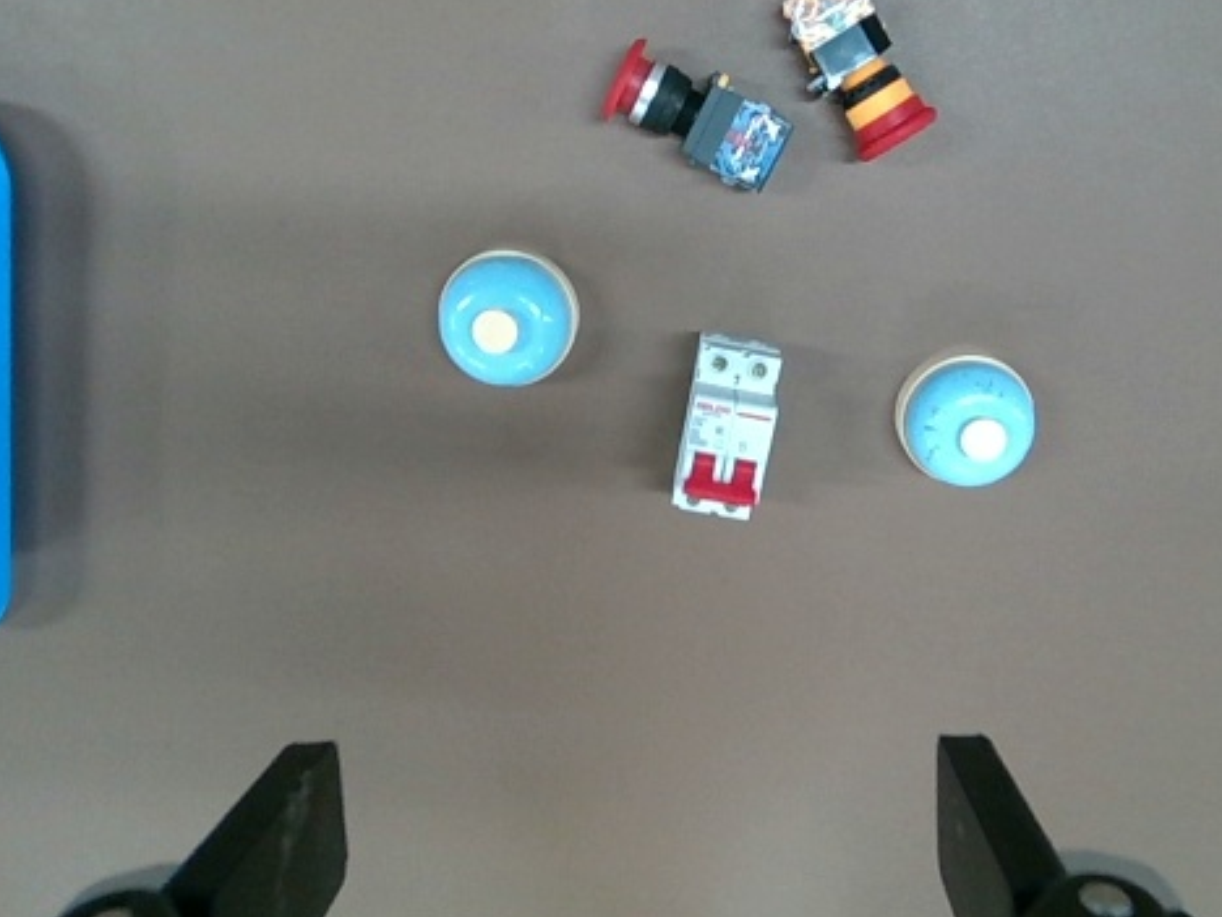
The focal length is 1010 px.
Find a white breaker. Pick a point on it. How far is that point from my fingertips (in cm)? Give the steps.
Where the fingertips would meet: pixel (639, 756), depth: about 16.4 cm
White breaker: pixel (732, 411), depth: about 42.7 cm
Forward = object depth - fingertip depth = 42.7 - 16.4 = 26.3 cm
Right of the fingertips: about 2.2 cm
Down from the fingertips: about -5.0 cm
Distance = sqrt(forward^2 + right^2 + down^2) = sqrt(26.3^2 + 2.2^2 + (-5.0)^2) = 26.9 cm
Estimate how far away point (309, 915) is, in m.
0.134
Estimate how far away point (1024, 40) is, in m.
0.446
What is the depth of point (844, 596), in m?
0.516
